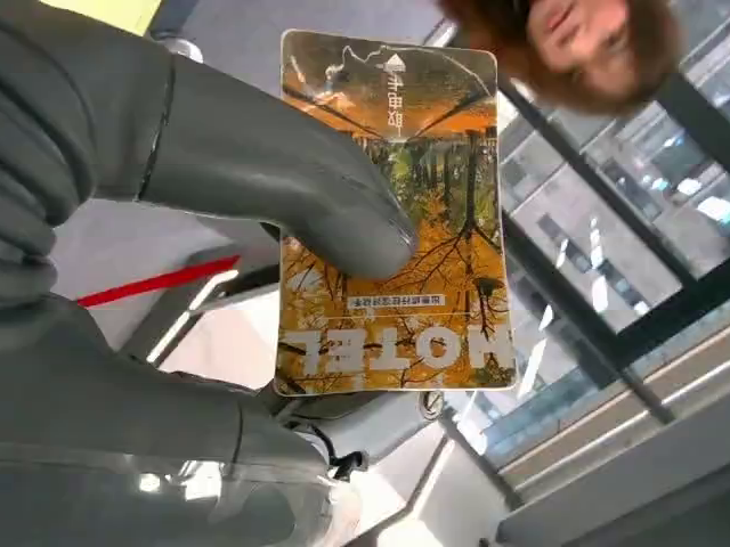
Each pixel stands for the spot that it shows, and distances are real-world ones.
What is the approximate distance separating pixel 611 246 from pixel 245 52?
7.902 feet

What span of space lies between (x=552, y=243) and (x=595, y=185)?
1.493 ft

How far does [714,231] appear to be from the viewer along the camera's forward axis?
2.770m

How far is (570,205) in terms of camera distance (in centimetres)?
314.6

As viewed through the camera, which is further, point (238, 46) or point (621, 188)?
point (621, 188)

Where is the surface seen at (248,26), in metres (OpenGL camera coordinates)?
(-0.465, 0.989, -1.996)

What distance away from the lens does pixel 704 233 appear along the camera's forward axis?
2.798 meters

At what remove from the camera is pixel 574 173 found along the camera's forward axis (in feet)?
10.186

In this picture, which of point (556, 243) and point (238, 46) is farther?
point (556, 243)

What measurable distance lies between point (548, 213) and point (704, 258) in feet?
3.105

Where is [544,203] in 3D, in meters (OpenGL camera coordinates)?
(1.195, 0.466, -3.224)

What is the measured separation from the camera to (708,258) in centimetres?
279.9

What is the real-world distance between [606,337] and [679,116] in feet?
4.609

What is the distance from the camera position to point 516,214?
10.896 ft

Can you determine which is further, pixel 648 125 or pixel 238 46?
pixel 648 125

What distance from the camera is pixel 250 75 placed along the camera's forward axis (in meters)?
2.227

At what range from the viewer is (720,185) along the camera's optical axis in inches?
107.20
